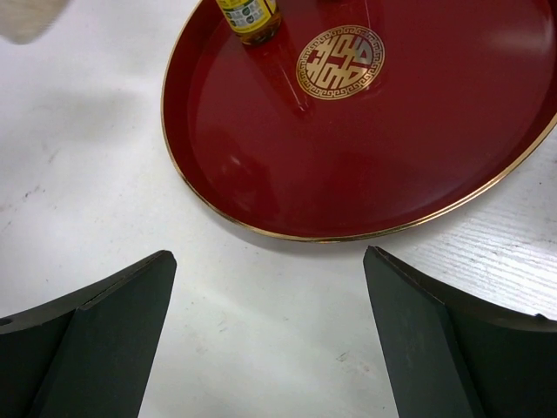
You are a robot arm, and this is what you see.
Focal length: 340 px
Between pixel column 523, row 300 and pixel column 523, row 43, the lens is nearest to pixel column 523, row 300.
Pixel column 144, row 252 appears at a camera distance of 285 mm.
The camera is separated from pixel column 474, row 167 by 207 mm.
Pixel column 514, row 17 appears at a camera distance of 228 mm.
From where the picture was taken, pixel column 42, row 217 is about 345 mm away.
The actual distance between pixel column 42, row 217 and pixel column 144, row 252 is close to 146 mm.
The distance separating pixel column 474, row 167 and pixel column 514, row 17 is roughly 113 mm.
